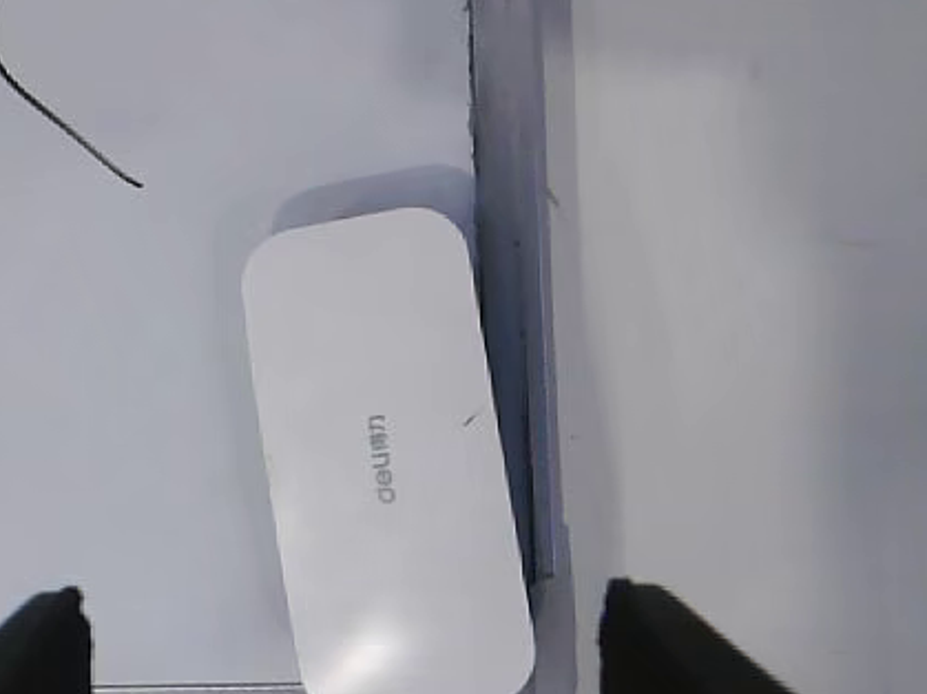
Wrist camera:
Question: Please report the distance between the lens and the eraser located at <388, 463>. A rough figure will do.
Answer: The eraser located at <388, 463> lies at roughly 0.28 meters from the camera.

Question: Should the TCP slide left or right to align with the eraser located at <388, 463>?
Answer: In this image, the eraser located at <388, 463> sits on the gripper's right.

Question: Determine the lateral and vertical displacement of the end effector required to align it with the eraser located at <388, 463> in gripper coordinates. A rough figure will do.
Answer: To center the eraser located at <388, 463> on the tool axis, the gripper moves 0.02 meters right and 0.05 meters down.

